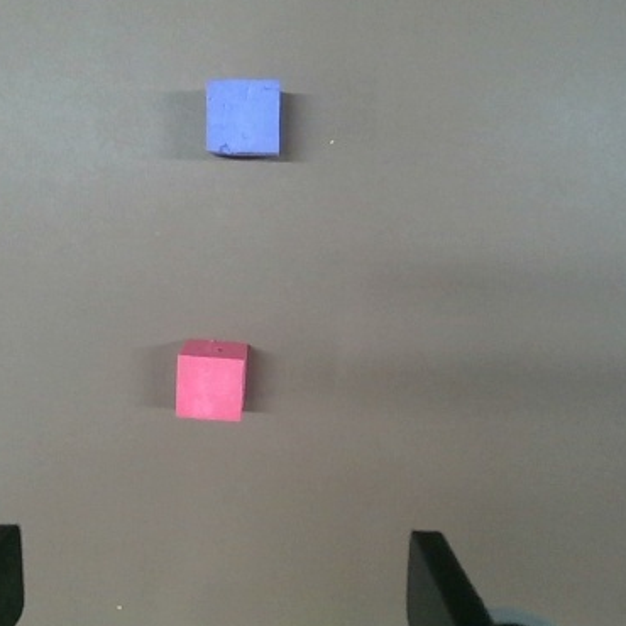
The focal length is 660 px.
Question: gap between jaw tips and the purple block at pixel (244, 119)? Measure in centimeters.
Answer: 44.5

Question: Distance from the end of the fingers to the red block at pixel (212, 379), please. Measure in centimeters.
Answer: 42.7

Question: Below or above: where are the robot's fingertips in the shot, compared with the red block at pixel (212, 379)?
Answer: below

